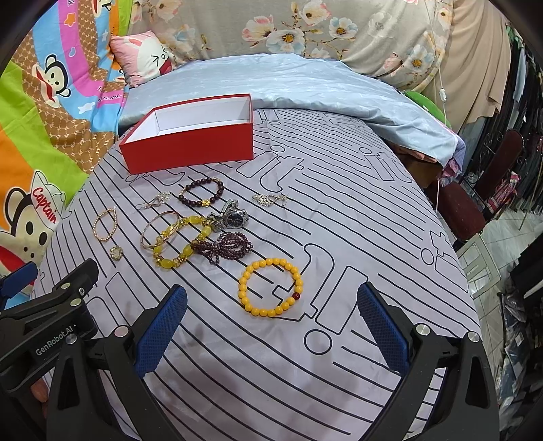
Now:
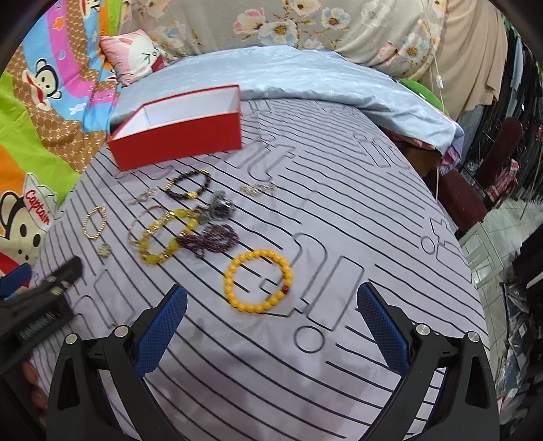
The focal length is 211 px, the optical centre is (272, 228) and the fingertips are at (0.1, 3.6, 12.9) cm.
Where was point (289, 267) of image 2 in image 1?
[300, 275]
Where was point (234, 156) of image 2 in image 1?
[245, 165]
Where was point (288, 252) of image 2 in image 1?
[299, 261]
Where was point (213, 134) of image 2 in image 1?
[225, 143]
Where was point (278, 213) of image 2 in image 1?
[289, 224]
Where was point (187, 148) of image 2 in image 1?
[199, 155]
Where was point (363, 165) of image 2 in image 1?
[368, 179]
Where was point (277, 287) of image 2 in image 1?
[288, 293]
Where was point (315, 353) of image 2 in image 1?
[323, 355]
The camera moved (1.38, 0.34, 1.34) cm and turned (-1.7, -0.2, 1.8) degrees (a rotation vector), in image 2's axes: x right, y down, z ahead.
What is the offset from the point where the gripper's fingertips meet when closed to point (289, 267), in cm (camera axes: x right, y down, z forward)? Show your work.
In image 1: (300, 275)
Lens distortion: small
Corrected for the turn = (300, 275) rotated by (1.7, 0.2, -1.8) degrees = (302, 268)
Parallax in x = 302 − 289 = 13 px
Pixels from centre = 302 − 272 = 30 px
Depth = (focal length × move right − pixels from centre × move ahead) ÷ parallax = (211 × 1.38 − 30 × 1.34) ÷ 13 = (291.18 − 40.2) ÷ 13 = 250.98 ÷ 13 = 19.3 cm
Right of the camera = (x − centre x) × depth ÷ focal length = (289 − 272) × 19.3 ÷ 211 = 1.6 cm
Down from the camera = (y − centre y) × depth ÷ focal length = (267 − 228) × 19.3 ÷ 211 = 3.6 cm
From the fingertips = (right, down, depth) − fingertips = (1.6, 3.6, 19.3) − (0.1, 3.6, 12.9) = (1.5, 0.0, 6.4) cm
If I closed now, would that point be between the fingertips? no
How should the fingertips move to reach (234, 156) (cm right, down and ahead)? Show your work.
In image 1: (245, 165)
Lens distortion: small
Corrected for the turn = (245, 165) rotated by (1.7, 0.2, -1.8) degrees = (243, 159)
Parallax in x = 243 − 234 = 9 px, too small to triangulate
Estimated depth ≈ 30.2 cm
Right of the camera ≈ -5.8 cm
Down from the camera ≈ -10.9 cm
From the fingertips = (right, down, depth) − fingertips = (-5.8, -10.9, 30.2) − (0.1, 3.6, 12.9) = (-5.9, -14.5, 17.3) cm
If I closed now, would that point be between the fingertips? no
